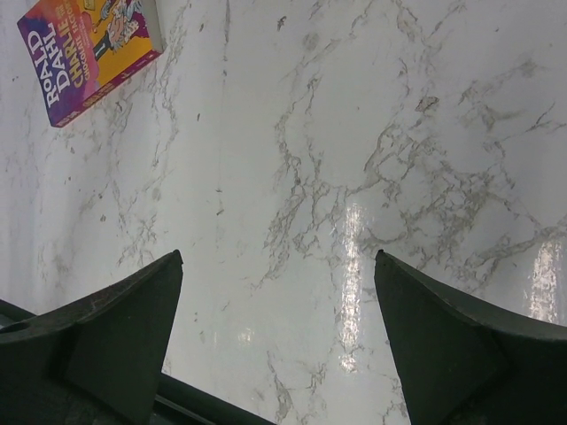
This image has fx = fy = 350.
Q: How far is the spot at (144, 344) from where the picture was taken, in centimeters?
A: It's 10.9 cm away.
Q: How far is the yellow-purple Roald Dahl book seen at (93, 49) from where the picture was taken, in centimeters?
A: It's 36.1 cm away.
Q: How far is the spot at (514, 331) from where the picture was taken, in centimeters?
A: It's 6.6 cm away.
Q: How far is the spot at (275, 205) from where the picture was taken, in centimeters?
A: It's 25.9 cm away.
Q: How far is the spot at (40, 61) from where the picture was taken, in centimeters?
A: It's 40.8 cm away.
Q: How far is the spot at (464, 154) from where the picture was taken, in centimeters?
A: It's 19.3 cm away.
